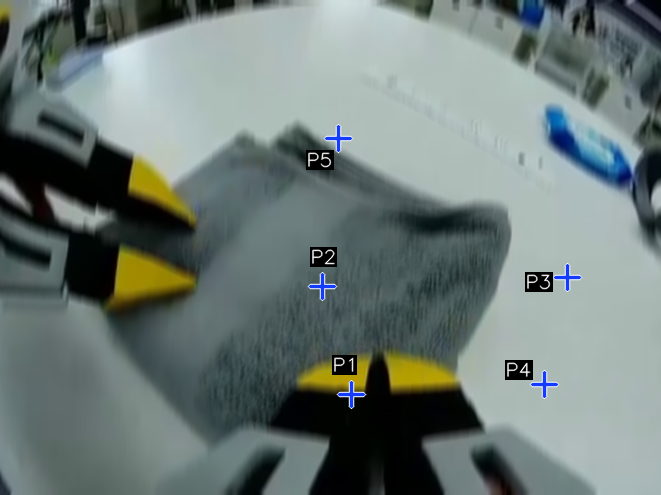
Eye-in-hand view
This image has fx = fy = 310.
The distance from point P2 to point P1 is 0.076 metres.
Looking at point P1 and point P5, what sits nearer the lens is point P1.
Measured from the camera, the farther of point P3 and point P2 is point P3.
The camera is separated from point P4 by 0.154 metres.
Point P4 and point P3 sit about 0.105 metres from each other.
